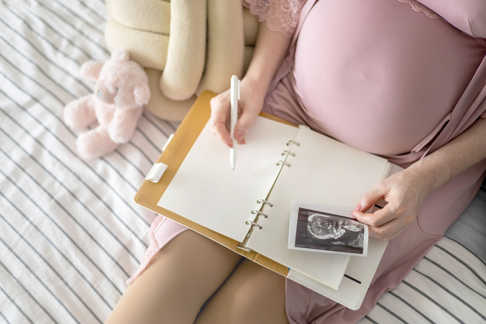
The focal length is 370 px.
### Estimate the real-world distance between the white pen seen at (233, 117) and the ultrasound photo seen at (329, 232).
around 7.9 inches

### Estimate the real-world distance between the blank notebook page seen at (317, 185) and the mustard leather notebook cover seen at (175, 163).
around 8.4 inches

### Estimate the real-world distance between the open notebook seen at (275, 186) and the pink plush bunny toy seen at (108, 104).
around 13.5 inches

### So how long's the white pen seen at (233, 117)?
around 4.9 inches

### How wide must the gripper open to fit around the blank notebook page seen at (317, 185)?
around 6.5 inches

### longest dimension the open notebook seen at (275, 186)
around 13.6 inches

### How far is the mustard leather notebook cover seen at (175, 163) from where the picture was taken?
around 22.2 inches

